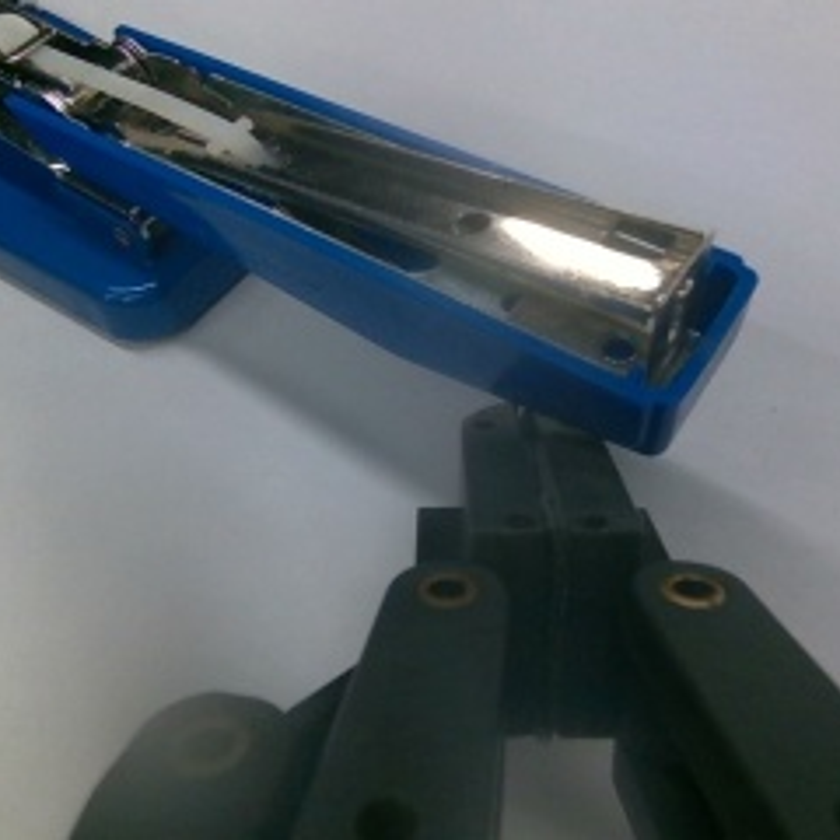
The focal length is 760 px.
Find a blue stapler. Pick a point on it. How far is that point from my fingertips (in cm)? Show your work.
Where the fingertips would meet: pixel (513, 477), depth ~ 11.2 cm
Blue stapler: pixel (127, 169), depth ~ 11.3 cm
Forward = object depth - fingertip depth = 11.3 - 11.2 = 0.1 cm
Right of the fingertips ~ -5.7 cm
Down from the fingertips ~ -4.6 cm
Total distance = sqrt(forward**2 + right**2 + down**2) = sqrt(0.1**2 + (-5.7)**2 + (-4.6)**2) = 7.3 cm
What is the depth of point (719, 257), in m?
0.089
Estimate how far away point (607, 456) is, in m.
0.089
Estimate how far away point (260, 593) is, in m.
0.109
